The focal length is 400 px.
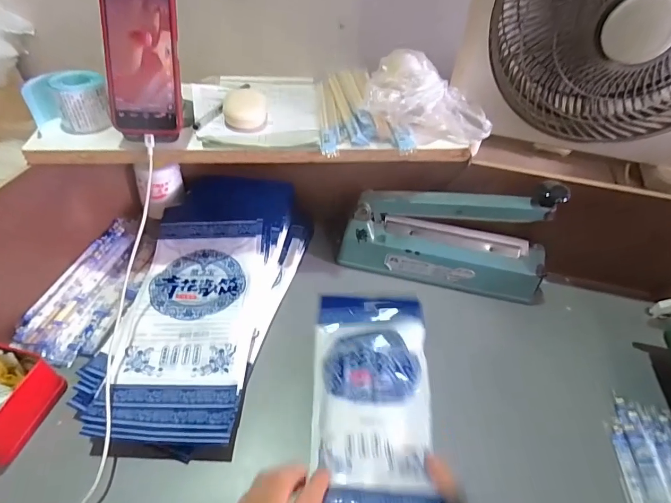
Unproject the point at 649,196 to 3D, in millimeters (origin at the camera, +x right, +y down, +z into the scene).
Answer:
(456, -80, 577)

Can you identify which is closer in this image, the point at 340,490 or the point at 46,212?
the point at 340,490

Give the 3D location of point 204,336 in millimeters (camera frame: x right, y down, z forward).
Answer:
(-164, 107, 497)

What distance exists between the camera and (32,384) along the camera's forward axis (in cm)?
42.0

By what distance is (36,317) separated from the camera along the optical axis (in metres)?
0.51

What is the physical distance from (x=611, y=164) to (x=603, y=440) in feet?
1.32

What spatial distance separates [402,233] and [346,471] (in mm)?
341

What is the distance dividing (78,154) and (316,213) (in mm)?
368

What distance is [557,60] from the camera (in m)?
0.52

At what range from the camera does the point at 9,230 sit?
47.9 cm

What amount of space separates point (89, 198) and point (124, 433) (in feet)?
1.12

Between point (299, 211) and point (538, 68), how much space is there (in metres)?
0.41

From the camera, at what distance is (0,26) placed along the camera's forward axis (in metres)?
0.93

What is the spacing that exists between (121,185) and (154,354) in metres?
0.30

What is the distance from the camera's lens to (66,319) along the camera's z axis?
1.710ft

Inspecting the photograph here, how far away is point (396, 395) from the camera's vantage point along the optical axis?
0.45 meters

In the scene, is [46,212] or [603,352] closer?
[46,212]

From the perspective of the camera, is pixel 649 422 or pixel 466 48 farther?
pixel 466 48

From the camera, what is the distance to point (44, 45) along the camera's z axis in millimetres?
1403

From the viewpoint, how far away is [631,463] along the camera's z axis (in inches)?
17.42

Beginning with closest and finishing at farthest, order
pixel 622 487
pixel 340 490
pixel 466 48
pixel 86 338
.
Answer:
pixel 340 490, pixel 622 487, pixel 86 338, pixel 466 48

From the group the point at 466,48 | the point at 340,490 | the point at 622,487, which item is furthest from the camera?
the point at 466,48

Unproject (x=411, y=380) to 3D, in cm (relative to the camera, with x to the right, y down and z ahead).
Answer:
(8.8, 14.9, 46.1)
